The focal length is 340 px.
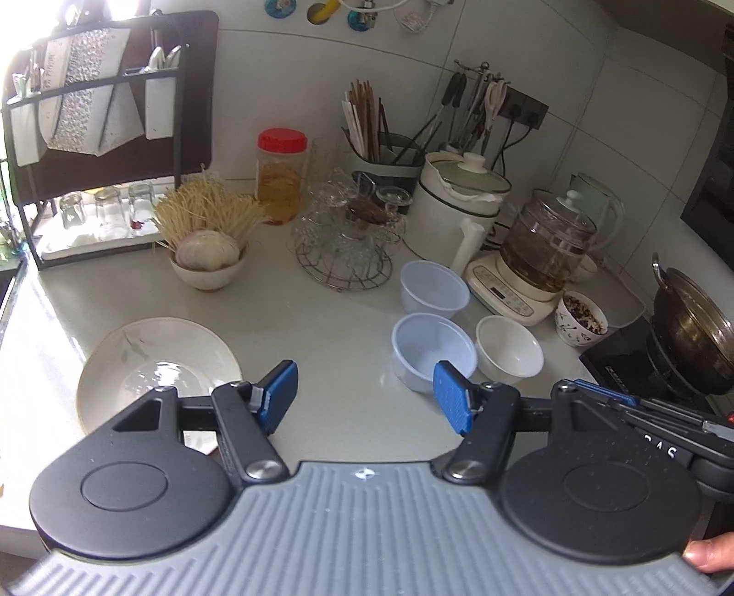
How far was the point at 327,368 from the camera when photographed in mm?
428

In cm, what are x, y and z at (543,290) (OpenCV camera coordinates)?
(33.6, 0.5, 59.3)

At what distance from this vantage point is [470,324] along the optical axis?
0.56 m

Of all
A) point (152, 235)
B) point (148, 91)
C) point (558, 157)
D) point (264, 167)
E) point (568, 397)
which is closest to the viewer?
point (568, 397)

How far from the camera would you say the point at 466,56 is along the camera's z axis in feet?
2.11

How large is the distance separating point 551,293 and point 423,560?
2.176 ft

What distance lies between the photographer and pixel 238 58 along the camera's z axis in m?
0.48

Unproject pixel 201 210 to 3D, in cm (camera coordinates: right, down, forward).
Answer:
(-23.3, -10.9, 43.6)

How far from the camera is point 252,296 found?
1.606ft

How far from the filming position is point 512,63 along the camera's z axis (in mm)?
694

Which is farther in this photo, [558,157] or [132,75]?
[558,157]

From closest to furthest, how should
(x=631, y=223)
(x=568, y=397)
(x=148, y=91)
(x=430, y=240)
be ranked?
(x=568, y=397) < (x=148, y=91) < (x=430, y=240) < (x=631, y=223)

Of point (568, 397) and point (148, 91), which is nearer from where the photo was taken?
point (568, 397)

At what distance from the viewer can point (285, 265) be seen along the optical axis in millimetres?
559

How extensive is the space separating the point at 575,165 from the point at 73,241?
1.43m

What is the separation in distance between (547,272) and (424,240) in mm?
246

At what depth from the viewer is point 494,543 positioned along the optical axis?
0.04 metres

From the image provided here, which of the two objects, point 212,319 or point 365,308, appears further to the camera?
point 365,308

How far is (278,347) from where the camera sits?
43.2cm

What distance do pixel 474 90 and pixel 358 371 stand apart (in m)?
0.62

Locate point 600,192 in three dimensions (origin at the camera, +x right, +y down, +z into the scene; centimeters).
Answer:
(62.7, -25.6, 73.7)

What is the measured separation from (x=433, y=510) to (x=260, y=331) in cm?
42.5

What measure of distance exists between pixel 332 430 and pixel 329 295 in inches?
8.98
